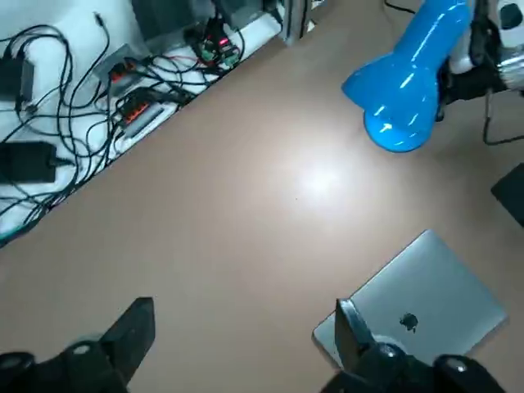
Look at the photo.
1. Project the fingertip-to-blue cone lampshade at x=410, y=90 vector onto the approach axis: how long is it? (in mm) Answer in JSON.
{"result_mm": 194}
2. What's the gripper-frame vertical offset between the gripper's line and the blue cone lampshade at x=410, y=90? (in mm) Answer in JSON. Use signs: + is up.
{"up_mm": 142}
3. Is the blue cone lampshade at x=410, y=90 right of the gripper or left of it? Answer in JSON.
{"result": "right"}
